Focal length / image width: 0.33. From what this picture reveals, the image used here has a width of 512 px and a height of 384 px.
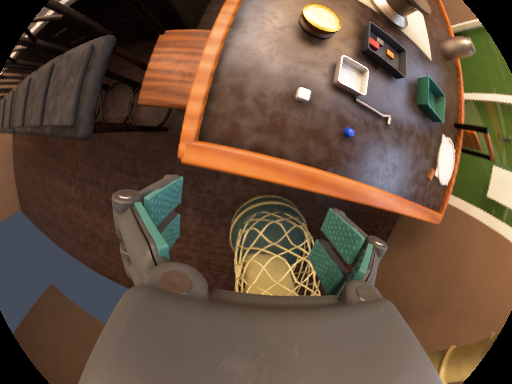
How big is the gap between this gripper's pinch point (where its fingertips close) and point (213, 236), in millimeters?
1283

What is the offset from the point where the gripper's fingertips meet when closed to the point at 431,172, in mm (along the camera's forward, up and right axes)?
(307, 106, 736)

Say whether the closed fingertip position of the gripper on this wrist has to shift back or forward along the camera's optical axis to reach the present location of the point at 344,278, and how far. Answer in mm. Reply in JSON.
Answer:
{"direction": "back", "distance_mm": 35}

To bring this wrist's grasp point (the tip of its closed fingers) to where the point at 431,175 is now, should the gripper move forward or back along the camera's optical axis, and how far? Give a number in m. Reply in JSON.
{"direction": "forward", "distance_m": 0.306}

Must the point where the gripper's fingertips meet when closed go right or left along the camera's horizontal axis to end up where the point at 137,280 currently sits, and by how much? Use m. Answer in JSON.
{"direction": "left", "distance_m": 0.054}

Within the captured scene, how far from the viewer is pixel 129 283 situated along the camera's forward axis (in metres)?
1.507

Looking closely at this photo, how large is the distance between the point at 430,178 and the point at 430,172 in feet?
0.089

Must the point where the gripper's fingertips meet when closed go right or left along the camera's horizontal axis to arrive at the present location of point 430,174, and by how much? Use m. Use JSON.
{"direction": "right", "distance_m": 0.730}

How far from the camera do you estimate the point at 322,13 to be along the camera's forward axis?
0.237 m

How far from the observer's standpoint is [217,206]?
4.057 ft

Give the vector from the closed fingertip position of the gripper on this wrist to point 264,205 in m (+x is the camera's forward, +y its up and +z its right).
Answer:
(0.950, -0.062, 0.056)

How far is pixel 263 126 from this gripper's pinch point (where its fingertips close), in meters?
0.318

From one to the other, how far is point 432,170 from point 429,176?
0.108 ft

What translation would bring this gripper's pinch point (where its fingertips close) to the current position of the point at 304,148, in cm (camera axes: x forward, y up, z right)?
(28.1, 13.4, 12.5)

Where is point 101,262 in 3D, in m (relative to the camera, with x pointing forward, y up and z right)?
(1.403, -0.906, -1.986)

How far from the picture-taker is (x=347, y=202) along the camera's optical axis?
1.290 meters

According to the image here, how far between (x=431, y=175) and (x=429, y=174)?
0.011 m

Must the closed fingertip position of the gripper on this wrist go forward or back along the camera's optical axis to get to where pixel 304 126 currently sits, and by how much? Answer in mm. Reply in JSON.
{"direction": "forward", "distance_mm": 264}

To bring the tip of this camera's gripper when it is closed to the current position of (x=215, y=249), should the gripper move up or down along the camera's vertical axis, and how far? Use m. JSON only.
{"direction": "down", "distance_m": 0.464}

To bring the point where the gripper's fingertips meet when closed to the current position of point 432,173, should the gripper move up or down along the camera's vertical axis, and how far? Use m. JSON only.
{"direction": "up", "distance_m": 0.101}
